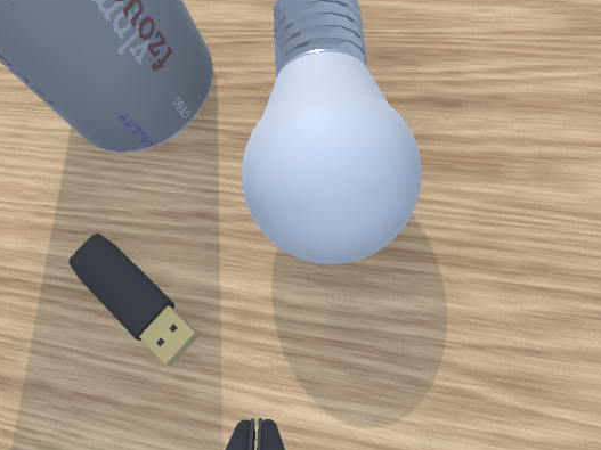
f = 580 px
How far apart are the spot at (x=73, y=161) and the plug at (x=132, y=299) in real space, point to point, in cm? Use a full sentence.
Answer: The distance separating the spot at (x=73, y=161) and the plug at (x=132, y=299) is roughly 6.1 cm.
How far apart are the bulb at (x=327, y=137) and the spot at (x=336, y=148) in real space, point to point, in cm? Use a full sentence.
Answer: The distance separating the bulb at (x=327, y=137) and the spot at (x=336, y=148) is roughly 0.3 cm.
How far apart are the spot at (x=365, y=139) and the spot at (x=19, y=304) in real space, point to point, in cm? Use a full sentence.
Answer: The distance separating the spot at (x=365, y=139) and the spot at (x=19, y=304) is roughly 12.4 cm.
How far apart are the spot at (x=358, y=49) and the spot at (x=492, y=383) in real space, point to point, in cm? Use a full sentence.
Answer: The distance separating the spot at (x=358, y=49) and the spot at (x=492, y=383) is roughly 9.4 cm.
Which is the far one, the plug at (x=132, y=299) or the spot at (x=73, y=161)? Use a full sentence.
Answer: Between the plug at (x=132, y=299) and the spot at (x=73, y=161), the one lying at greater depth is the spot at (x=73, y=161).
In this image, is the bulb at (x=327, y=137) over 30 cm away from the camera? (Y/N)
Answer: N.
